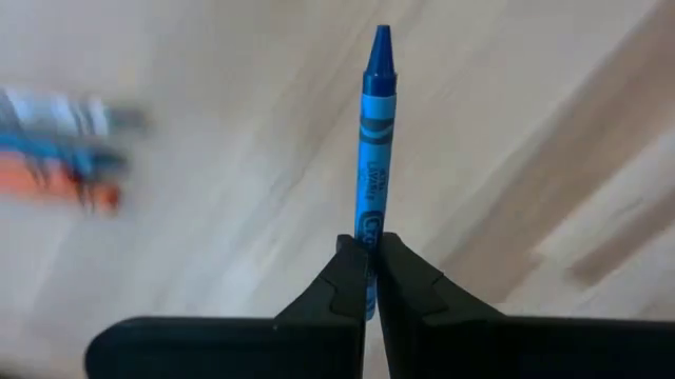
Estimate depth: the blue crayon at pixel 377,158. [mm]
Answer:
86 mm.
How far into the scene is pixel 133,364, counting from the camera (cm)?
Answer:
3.5 cm.
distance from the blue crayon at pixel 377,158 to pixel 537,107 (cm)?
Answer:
8.5 cm.
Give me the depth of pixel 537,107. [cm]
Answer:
13.2 cm.
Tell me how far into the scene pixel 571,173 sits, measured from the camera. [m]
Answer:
0.144 m.
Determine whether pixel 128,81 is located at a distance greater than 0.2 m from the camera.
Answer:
No.
